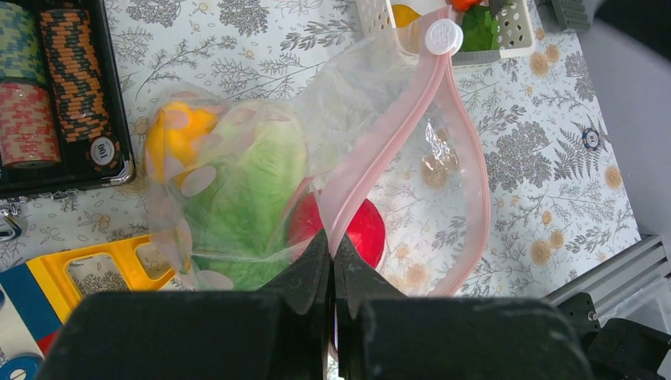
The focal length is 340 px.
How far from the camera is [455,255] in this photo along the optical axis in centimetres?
47.0

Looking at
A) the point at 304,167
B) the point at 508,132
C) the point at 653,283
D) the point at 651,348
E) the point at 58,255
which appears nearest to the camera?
the point at 304,167

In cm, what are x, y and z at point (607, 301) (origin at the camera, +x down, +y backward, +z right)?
(17.7, -55.5, 44.6)

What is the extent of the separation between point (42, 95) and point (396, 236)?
39.6 cm

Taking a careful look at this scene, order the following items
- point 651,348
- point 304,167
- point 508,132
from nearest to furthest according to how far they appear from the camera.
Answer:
point 304,167 → point 651,348 → point 508,132

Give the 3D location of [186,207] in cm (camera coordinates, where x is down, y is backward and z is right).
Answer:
(1.1, -27.2, -12.1)

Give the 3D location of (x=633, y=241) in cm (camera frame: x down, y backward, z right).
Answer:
(8.3, -59.0, 51.9)

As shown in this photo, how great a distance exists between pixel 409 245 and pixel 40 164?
40.2 centimetres

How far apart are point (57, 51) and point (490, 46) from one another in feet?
1.604

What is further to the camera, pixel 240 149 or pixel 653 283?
pixel 653 283

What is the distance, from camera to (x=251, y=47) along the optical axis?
40.3 centimetres

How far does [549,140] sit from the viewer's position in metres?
0.546

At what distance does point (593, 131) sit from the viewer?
58.0cm

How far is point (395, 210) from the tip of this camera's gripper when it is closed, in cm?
30.7

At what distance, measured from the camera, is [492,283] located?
486mm

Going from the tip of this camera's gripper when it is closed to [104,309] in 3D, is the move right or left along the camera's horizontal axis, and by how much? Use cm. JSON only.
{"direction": "left", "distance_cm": 2.1}

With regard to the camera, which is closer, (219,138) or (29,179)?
(219,138)

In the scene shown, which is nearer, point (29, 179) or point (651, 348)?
point (29, 179)

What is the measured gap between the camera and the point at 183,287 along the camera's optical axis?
1.152 ft

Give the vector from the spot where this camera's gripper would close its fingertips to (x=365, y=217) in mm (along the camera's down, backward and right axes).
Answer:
(-1, -104, 24)

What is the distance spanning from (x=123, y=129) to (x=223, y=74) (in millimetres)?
126

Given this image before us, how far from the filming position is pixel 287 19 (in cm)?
42.1

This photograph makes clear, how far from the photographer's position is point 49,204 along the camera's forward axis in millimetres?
326

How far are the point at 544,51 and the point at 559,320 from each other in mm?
666

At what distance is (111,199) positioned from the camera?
34.4 centimetres

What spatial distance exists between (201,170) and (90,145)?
14.7 cm

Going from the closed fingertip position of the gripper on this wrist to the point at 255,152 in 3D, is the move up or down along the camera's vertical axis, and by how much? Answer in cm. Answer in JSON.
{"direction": "up", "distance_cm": 5.1}
